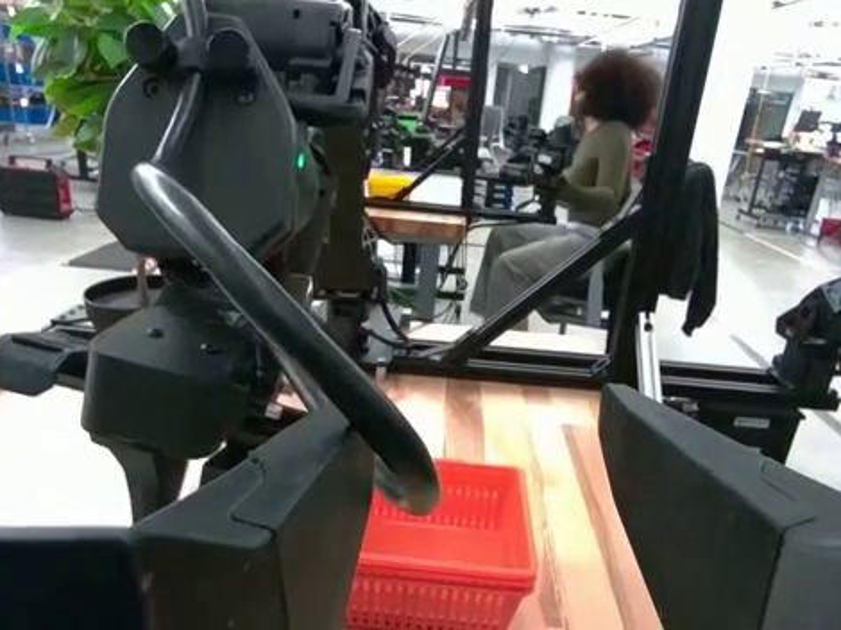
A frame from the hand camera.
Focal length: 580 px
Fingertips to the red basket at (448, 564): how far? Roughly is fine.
11 inches.
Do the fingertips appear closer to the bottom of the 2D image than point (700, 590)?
No.
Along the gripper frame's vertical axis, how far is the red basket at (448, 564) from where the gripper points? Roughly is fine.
8 inches down.
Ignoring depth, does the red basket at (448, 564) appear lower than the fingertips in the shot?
Yes.
